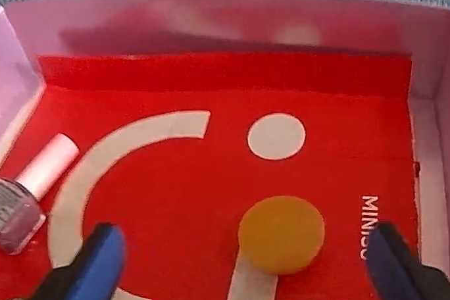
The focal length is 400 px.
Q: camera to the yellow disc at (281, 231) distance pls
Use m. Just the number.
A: 0.170
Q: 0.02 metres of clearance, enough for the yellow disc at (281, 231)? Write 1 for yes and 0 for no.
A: 0
